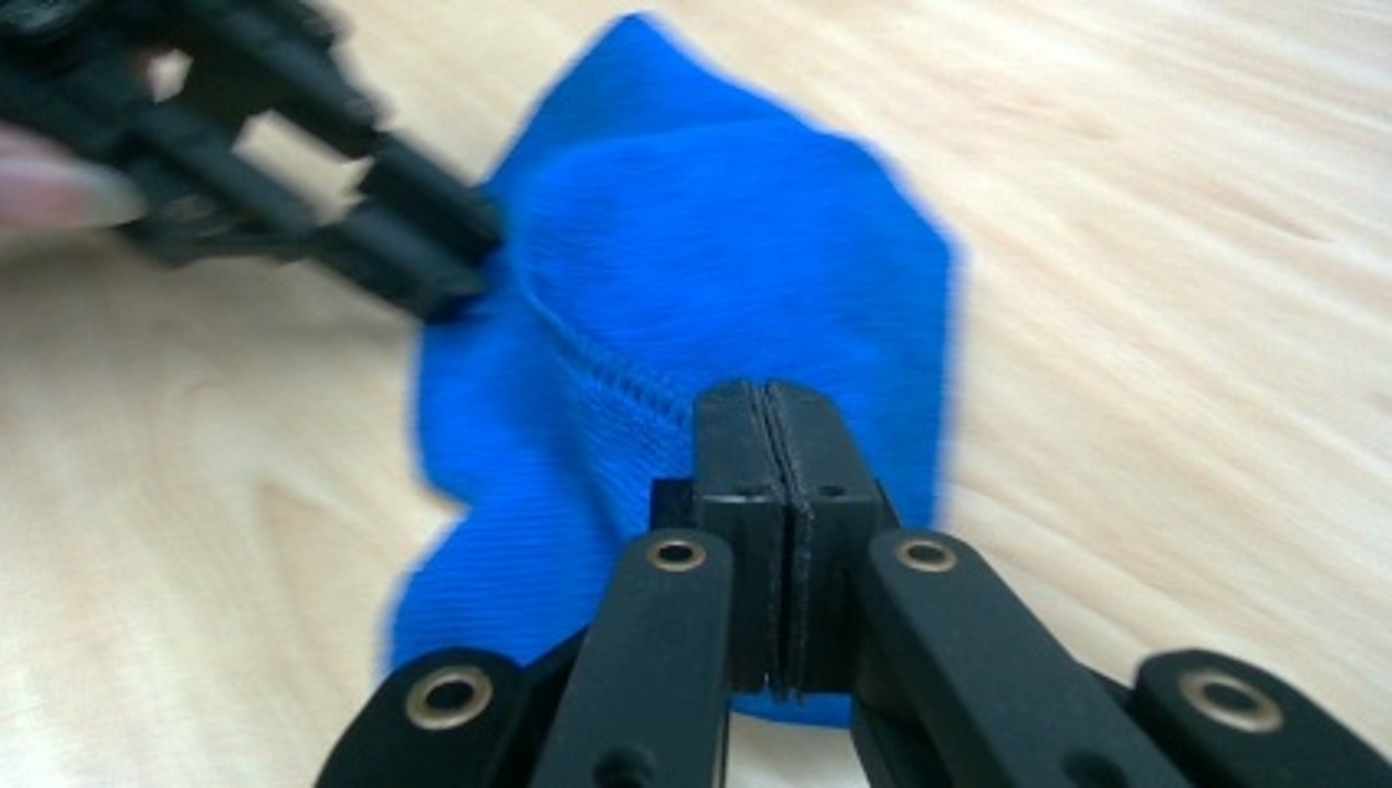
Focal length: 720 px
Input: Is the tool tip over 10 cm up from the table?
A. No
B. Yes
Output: A.
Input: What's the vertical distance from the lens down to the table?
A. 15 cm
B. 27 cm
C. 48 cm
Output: A.
